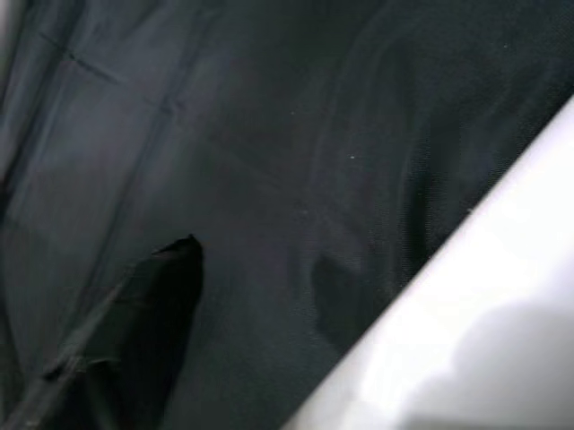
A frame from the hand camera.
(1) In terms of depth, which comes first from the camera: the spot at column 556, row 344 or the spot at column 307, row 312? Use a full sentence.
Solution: Depth-wise, of the spot at column 556, row 344 and the spot at column 307, row 312, the nearer is the spot at column 556, row 344.
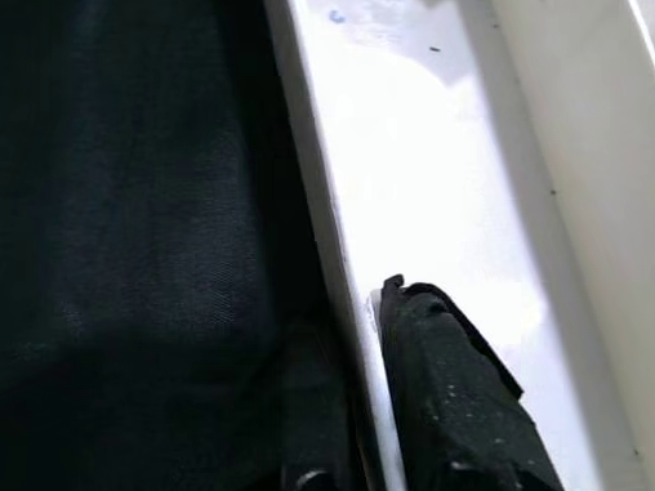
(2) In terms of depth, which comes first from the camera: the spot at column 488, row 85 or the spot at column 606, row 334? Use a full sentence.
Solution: Depth-wise, of the spot at column 488, row 85 and the spot at column 606, row 334, the nearer is the spot at column 606, row 334.
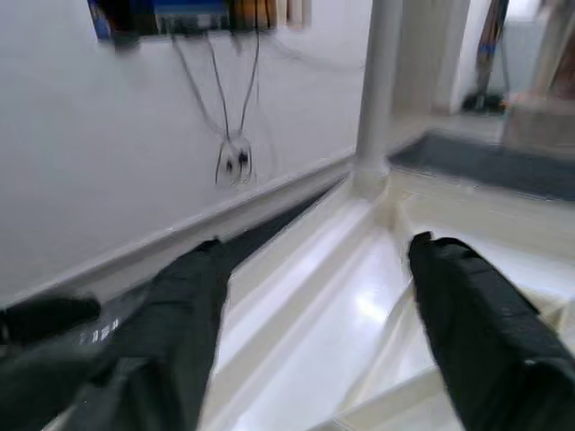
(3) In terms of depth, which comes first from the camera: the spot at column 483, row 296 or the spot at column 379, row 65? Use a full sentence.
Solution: Depth-wise, of the spot at column 483, row 296 and the spot at column 379, row 65, the nearer is the spot at column 483, row 296.
